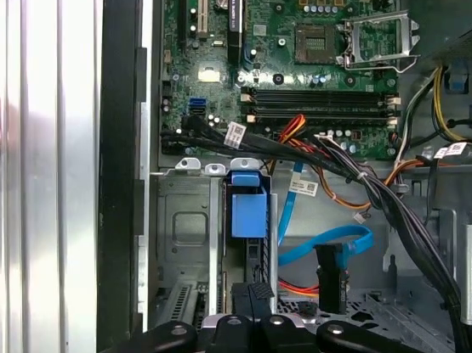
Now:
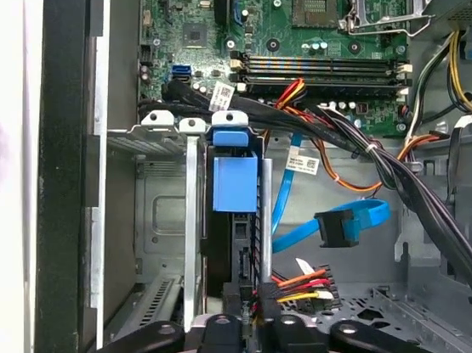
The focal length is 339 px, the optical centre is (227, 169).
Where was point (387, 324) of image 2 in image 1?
[376, 325]
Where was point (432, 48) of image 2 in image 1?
[420, 79]
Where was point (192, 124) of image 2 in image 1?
[215, 168]
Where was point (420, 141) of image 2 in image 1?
[407, 165]
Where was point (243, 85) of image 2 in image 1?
[252, 117]
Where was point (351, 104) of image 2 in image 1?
[347, 132]
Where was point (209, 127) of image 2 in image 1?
[228, 170]
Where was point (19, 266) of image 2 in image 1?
[55, 272]
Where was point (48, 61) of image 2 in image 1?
[105, 123]
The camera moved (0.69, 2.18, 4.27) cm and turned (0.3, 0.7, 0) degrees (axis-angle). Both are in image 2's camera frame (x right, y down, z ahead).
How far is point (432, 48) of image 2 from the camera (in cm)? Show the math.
Match in image 1: (420, 79)
Lens distortion: small
Without the rotation = (420, 79) rotated by (-0.3, -0.7, 0) degrees = (414, 82)
Disparity in y = 82 − 48 = 34 px
Pixels from centre = 82 − 169 = -87 px
Depth = (focal length × move down − pixels from centre × move ahead) / disparity = (339 × 2.18 − (-87) × 4.27) / 34 = (739.02 − (-371.49)) / 34 = 1110.51 / 34 = 32.7 cm
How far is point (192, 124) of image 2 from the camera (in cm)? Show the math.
Match in image 1: (215, 168)
Lens distortion: small
Without the rotation = (215, 168) rotated by (-0.3, -0.7, 0) degrees = (211, 170)
Disparity in y = 170 − 124 = 46 px
Pixels from centre = 170 − 169 = 1 px
Depth = (focal length × move down − pixels from centre × move ahead) / disparity = (339 × 2.18 − 1 × 4.27) / 46 = (739.02 − 4.27) / 46 = 734.75 / 46 = 16.0 cm
